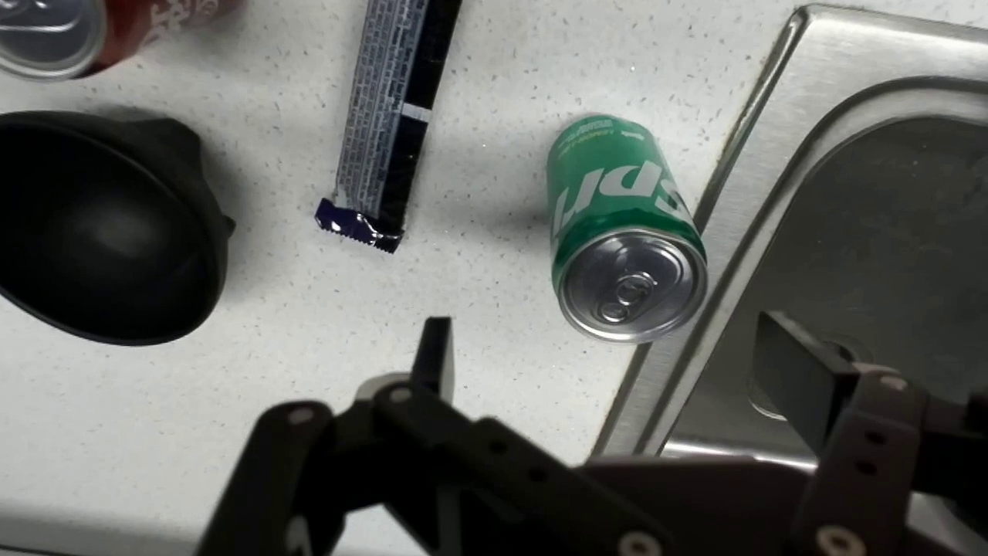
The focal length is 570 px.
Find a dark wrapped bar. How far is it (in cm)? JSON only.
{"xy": [386, 123], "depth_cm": 26.0}
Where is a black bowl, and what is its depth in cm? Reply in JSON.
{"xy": [99, 232], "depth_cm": 29.1}
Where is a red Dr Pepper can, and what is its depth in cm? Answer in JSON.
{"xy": [147, 35], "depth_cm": 18.5}
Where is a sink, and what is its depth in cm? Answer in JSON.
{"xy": [888, 201], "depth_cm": 28.4}
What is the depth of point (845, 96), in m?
0.258
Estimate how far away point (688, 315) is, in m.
0.205
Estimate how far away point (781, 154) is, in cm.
27.4
